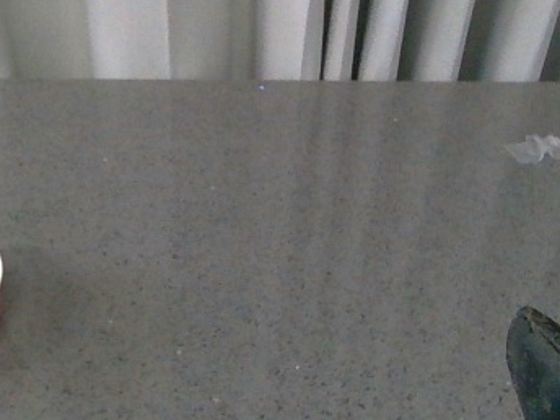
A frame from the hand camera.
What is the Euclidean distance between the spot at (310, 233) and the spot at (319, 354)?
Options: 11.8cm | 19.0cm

11.8cm

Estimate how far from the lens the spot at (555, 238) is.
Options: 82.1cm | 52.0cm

52.0cm

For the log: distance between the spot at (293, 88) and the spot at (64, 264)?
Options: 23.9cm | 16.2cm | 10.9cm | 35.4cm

35.4cm

